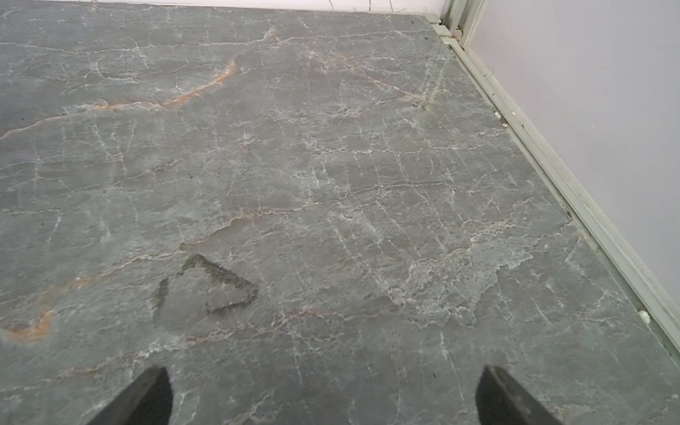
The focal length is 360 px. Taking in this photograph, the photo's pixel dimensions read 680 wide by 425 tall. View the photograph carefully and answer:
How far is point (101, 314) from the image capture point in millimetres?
166

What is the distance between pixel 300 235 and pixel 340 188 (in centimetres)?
4.3

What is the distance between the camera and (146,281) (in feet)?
0.582

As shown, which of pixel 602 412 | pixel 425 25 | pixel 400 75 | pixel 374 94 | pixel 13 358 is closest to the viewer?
pixel 13 358

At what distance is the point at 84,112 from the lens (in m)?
0.236

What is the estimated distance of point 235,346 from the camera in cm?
16.8

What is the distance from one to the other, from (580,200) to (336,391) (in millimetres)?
249

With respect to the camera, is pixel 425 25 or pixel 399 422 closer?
pixel 399 422

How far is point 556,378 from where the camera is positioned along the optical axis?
18.4 cm

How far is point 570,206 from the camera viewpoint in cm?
28.5

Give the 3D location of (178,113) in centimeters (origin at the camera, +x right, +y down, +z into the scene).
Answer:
(-11.6, -6.7, 24.9)

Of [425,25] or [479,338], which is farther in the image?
[425,25]

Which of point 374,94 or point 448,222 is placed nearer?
point 448,222

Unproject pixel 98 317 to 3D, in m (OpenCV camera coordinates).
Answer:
(-0.112, 0.045, 0.165)

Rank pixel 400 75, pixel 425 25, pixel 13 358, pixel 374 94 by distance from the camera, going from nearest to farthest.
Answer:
pixel 13 358 → pixel 374 94 → pixel 400 75 → pixel 425 25

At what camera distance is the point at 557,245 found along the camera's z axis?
0.763ft

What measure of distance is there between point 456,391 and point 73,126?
0.881ft

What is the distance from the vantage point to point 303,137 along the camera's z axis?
25.5 cm

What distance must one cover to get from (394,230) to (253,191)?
0.088 meters

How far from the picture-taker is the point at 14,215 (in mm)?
186

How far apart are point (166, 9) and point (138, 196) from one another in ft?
0.729

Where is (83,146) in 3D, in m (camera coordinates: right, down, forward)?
(-0.163, -0.040, 0.219)

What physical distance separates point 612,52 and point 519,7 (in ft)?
0.371
